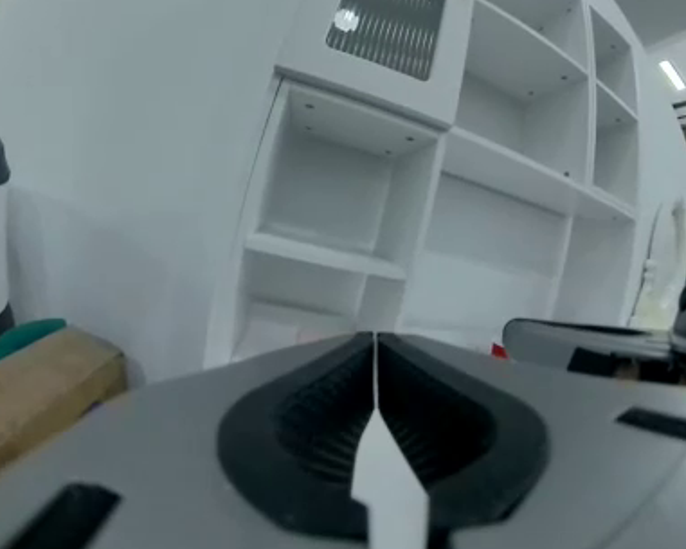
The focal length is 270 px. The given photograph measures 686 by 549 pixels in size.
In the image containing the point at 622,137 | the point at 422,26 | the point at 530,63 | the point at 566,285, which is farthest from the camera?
the point at 566,285

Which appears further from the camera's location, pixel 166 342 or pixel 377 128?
pixel 166 342

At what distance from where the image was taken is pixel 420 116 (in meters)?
0.363

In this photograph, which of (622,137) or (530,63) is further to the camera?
(622,137)

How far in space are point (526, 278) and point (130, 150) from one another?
117.5 centimetres

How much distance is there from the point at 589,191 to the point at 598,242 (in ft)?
1.062

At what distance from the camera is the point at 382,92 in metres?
0.341

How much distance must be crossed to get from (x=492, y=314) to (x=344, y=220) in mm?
540

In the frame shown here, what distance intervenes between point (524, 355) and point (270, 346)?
22.40 inches

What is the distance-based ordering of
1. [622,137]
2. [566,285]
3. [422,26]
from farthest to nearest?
[566,285], [622,137], [422,26]

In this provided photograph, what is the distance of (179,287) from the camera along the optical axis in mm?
626

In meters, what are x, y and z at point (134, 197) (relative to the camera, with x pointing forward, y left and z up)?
(0.560, 0.505, 0.155)

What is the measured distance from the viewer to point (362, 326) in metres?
0.635

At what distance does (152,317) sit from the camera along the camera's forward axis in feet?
2.081

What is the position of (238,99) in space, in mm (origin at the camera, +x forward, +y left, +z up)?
(536, 260, 394)

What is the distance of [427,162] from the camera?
421 mm

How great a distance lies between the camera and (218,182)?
58.1 cm

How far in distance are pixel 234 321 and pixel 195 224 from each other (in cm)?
27.8

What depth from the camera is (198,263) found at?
0.619 m

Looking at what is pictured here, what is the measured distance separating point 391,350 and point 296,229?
1.811 ft

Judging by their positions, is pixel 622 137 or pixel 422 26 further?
pixel 622 137

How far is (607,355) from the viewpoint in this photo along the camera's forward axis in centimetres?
9.0

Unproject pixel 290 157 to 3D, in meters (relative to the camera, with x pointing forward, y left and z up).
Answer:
(0.581, 0.126, 0.263)
